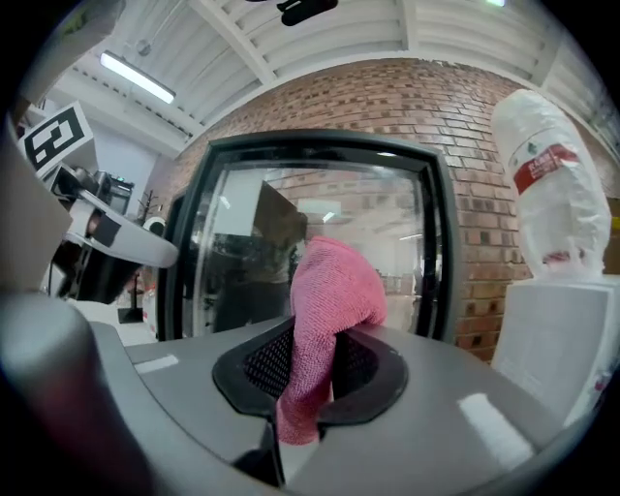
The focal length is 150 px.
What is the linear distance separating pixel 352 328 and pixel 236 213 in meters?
0.206

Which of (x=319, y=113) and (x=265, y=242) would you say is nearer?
(x=265, y=242)

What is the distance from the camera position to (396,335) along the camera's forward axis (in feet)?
0.215

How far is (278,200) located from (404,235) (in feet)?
0.582

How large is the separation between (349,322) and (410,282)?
124 mm

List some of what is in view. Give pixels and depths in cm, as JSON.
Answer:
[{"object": "fabric", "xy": [311, 363], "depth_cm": 8.4}]

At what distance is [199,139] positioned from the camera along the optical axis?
4.945 ft

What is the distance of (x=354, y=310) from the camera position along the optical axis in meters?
0.088

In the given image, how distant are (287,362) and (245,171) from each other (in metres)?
0.252

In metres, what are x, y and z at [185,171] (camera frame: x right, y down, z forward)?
(-1.606, -0.927, 1.397)

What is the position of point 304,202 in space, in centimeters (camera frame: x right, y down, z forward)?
(-1.0, -5.7, 19.5)

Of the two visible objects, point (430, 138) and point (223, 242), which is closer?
point (223, 242)

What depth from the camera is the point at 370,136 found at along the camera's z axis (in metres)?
0.163

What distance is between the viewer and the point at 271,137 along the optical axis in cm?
17.6

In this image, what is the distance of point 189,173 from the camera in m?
1.305

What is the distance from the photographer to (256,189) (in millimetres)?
204

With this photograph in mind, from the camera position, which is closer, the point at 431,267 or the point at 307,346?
the point at 307,346

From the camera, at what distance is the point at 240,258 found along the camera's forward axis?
19.1 centimetres
